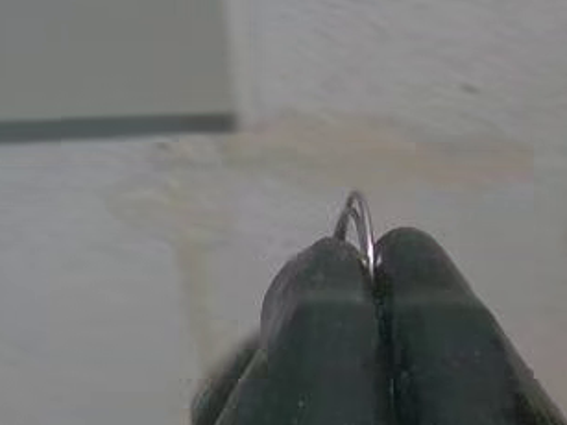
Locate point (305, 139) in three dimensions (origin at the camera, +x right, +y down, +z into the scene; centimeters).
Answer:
(1.0, -3.1, 32.1)

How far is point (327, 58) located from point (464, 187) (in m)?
0.080

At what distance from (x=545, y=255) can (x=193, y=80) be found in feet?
0.562

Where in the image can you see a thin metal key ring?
[357, 220]

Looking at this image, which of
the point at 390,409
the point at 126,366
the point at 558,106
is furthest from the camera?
the point at 126,366

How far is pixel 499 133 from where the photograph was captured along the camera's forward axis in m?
0.308

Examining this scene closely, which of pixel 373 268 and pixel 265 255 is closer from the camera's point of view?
pixel 373 268

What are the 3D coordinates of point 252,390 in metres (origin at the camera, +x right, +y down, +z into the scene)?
(-0.003, 0.016, 0.067)

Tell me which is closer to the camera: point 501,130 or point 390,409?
point 390,409

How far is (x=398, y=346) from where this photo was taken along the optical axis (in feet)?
0.234

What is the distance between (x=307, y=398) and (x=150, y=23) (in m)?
0.271

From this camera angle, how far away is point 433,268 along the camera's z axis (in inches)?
3.33

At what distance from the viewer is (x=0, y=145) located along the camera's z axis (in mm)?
346

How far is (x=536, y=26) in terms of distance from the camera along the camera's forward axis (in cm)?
29.0

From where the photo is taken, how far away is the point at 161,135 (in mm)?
331

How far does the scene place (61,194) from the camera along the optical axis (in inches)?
13.84

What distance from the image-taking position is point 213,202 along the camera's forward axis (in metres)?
0.341
